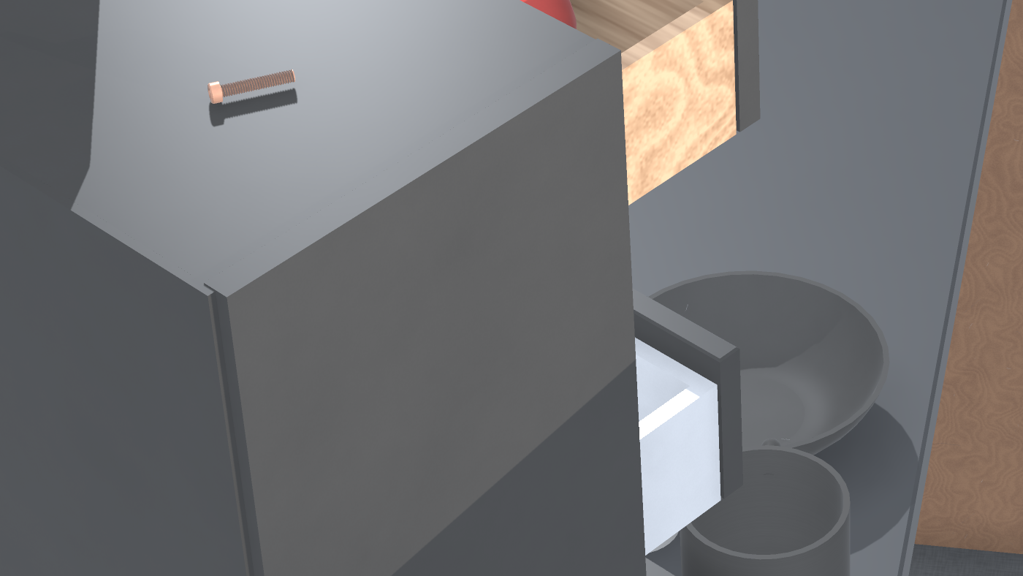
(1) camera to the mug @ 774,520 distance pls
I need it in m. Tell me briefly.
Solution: Looking through the camera, the mug @ 774,520 is about 1.79 m away.
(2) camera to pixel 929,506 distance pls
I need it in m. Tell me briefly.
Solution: Looking through the camera, pixel 929,506 is about 2.76 m away.
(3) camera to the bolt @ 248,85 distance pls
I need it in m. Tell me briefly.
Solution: Looking through the camera, the bolt @ 248,85 is about 1.36 m away.
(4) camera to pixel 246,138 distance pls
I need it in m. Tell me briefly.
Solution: Looking through the camera, pixel 246,138 is about 1.34 m away.
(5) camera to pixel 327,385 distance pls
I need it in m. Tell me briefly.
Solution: Looking through the camera, pixel 327,385 is about 1.33 m away.
